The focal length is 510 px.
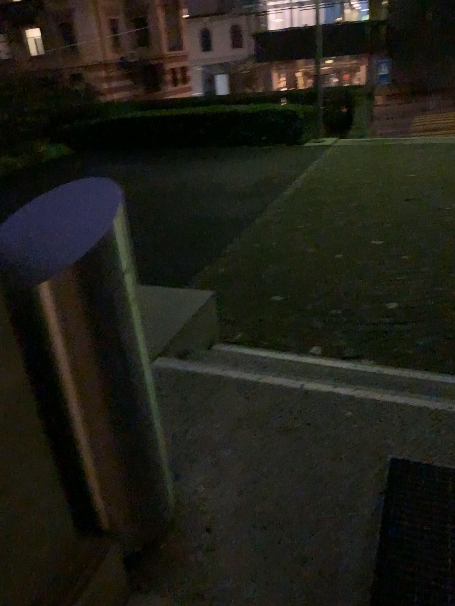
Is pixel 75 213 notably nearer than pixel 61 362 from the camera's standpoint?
No

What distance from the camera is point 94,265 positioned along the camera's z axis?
3.70 ft

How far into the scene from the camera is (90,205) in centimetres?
124

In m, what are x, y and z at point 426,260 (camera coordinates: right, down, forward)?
(1.74, -0.31, 4.38)

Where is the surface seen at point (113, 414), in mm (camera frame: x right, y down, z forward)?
(-282, 295, 1265)

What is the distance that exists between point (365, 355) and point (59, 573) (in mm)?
2261

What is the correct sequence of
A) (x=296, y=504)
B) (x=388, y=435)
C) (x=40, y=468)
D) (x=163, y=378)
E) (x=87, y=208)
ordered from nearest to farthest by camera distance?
(x=40, y=468)
(x=87, y=208)
(x=296, y=504)
(x=388, y=435)
(x=163, y=378)

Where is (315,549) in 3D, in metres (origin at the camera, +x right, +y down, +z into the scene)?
(0.26, 0.73, 1.46)

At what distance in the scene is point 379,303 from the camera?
3719 millimetres

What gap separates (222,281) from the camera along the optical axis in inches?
169

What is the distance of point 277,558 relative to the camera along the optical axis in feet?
4.73

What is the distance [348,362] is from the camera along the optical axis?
276cm

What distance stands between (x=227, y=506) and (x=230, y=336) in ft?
5.87

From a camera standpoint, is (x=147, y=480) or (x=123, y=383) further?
(x=147, y=480)

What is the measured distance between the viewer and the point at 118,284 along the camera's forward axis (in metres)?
1.20

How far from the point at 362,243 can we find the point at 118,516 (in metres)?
3.97

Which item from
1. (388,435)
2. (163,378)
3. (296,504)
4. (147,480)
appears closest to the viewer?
(147,480)

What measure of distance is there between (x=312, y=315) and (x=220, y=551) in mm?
2322

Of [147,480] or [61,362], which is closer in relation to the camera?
[61,362]

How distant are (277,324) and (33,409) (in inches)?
101

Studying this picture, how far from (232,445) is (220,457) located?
7 centimetres

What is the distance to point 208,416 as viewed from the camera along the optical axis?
2.06m

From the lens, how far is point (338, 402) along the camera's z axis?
2.06 meters
